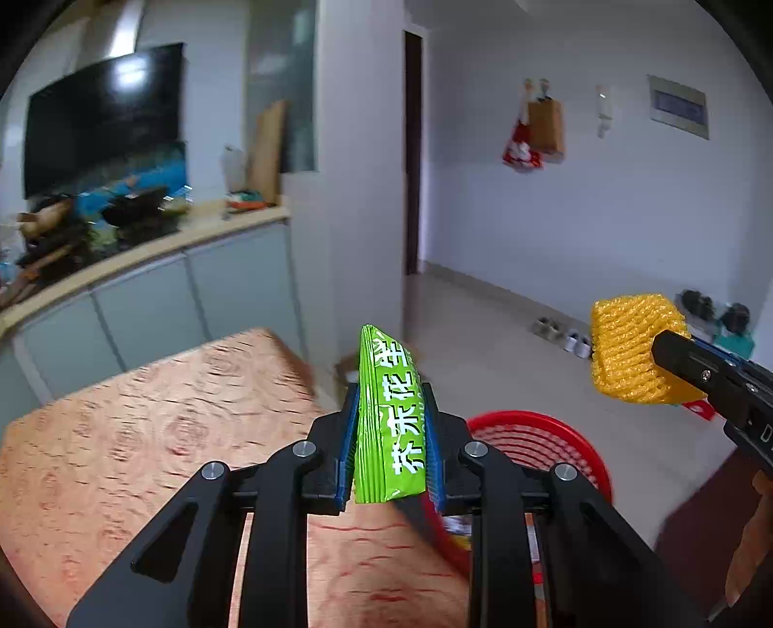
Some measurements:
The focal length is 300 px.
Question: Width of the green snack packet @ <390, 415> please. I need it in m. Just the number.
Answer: 0.021

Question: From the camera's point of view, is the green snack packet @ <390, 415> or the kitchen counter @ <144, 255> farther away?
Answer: kitchen counter

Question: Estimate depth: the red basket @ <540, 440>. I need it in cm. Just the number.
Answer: 30.9

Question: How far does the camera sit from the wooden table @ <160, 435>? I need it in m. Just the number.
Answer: 0.262

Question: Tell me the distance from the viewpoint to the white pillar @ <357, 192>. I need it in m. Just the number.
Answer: 0.837

